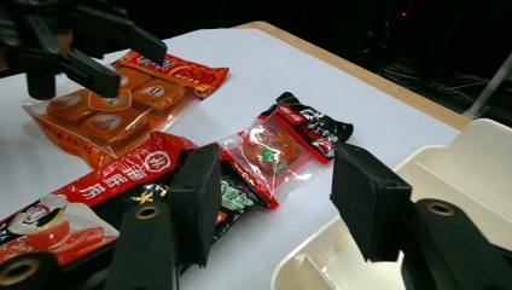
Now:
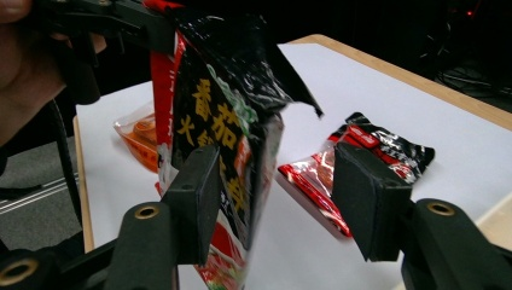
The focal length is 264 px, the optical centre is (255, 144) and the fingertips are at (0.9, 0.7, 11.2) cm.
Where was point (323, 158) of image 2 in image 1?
[250, 135]
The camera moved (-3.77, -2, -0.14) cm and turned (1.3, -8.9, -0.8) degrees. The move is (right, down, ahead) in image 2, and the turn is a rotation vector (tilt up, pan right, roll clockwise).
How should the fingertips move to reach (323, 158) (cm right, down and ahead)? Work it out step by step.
Same point in image 1: (250, 135)
Lens distortion: small
Without the rotation = (250, 135) rotated by (-1.3, 8.9, 0.8) degrees = (291, 141)
Shift in x = 291 - 323 = -32 px
Pixels from centre = 291 - 255 = 36 px
Depth = (focal length * move right - pixels from centre * move ahead) / shift = (264 * (-3.77) - 36 * (-0.14)) / (-32) = (-995.28 - (-5.04)) / (-32) = -990.24 / (-32) = 30.9 cm
Right of the camera = (x - centre x) * depth / focal length = (323 - 255) * 30.9 / 264 = 8.0 cm
Down from the camera = (y - centre y) * depth / focal length = (158 - 144) * 30.9 / 264 = 1.6 cm
From the fingertips = (right, down, depth) - fingertips = (8.0, 1.6, 30.9) - (0.9, 0.7, 11.2) = (7.1, 0.9, 19.7) cm
Between the fingers? no
